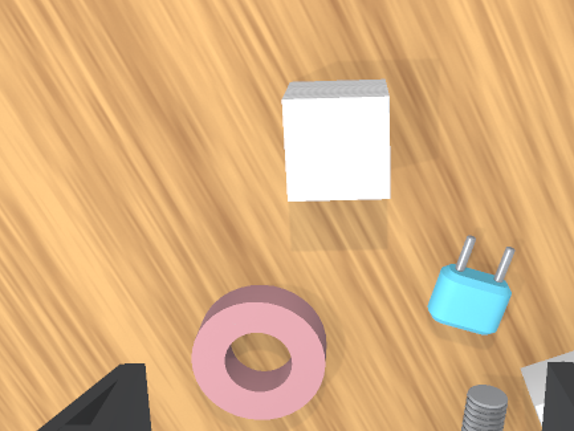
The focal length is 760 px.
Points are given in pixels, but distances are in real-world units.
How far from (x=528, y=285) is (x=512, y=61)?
108mm

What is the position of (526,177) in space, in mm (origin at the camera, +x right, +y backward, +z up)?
(110, -339, 18)

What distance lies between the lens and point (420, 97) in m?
0.331

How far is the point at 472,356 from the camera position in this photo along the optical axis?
372 mm

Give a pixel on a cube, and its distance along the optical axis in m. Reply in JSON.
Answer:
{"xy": [337, 139], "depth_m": 0.298}

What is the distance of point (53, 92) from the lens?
1.132 ft

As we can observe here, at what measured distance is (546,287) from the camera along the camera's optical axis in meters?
0.356

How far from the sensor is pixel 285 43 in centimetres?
32.9

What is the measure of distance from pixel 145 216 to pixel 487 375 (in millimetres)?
186

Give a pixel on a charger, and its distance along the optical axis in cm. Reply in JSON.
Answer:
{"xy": [471, 293], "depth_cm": 34.0}

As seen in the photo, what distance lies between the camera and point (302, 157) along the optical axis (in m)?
0.302

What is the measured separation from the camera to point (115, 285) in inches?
14.75

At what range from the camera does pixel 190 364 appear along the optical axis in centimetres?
38.6

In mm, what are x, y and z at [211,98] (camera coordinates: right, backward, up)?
(-33, -340, 52)
